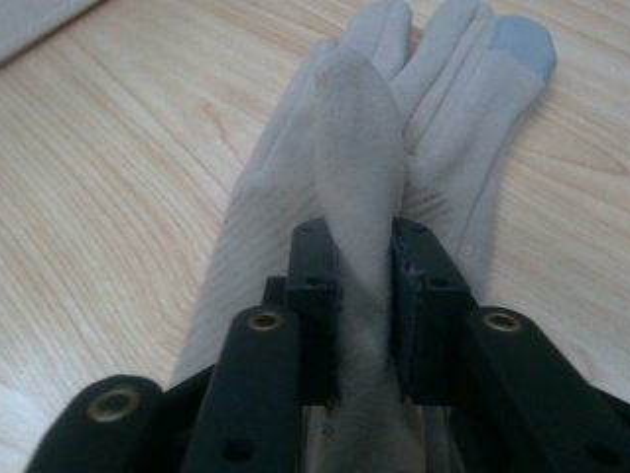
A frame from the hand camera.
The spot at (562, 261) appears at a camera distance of 116mm.
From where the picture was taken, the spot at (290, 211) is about 107mm away.
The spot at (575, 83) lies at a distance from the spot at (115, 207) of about 158mm.
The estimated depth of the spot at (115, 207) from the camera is 130mm.
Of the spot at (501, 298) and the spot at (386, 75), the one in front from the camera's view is the spot at (501, 298).
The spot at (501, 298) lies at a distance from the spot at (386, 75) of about 77mm.
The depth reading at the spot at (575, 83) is 146mm.
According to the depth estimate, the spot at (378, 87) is 122mm from the camera.
